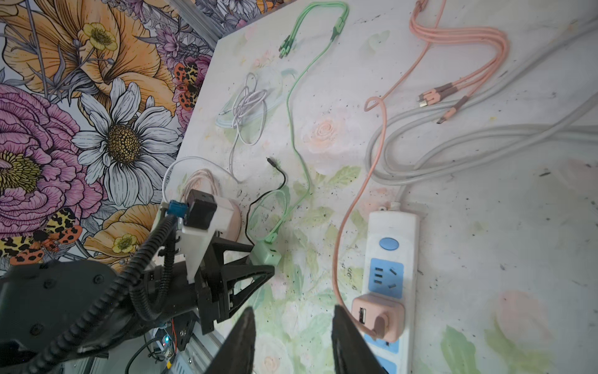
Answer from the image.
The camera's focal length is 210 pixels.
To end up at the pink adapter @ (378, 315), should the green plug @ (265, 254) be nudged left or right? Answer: Right.
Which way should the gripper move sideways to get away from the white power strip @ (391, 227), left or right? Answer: Left.
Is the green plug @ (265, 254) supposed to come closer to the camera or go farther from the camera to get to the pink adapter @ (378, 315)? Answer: Closer.
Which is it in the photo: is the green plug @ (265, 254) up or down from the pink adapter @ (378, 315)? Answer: Up.
